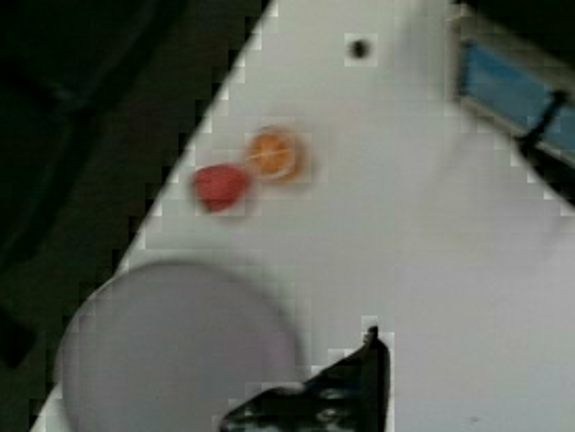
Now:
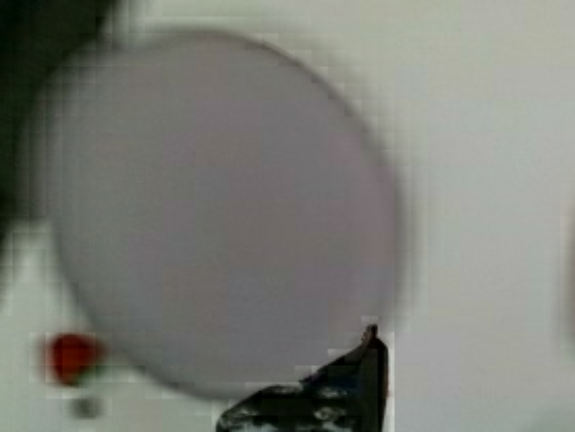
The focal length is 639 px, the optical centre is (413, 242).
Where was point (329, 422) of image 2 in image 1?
on the gripper
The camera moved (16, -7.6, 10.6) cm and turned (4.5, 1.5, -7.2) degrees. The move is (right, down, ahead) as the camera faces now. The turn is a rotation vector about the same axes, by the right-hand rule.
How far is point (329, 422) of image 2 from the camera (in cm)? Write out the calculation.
Same point in image 1: it moves with the camera, so can't triangulate
Depth by eye ≈ 11.2 cm
